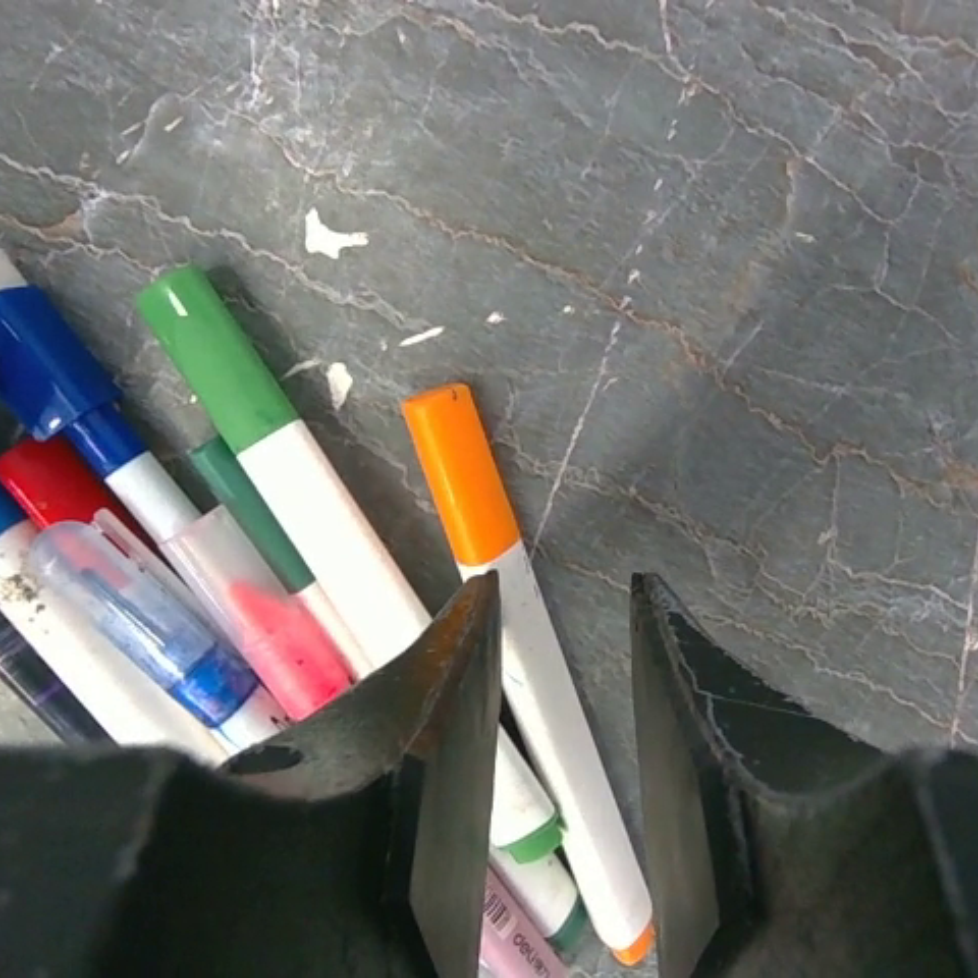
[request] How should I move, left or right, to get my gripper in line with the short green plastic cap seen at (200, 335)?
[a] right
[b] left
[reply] b
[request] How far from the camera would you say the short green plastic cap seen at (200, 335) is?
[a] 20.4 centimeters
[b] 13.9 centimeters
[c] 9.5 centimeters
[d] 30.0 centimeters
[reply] b
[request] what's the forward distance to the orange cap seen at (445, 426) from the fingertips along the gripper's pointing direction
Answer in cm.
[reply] 2.1 centimeters
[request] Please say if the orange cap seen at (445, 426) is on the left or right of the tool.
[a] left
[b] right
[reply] a
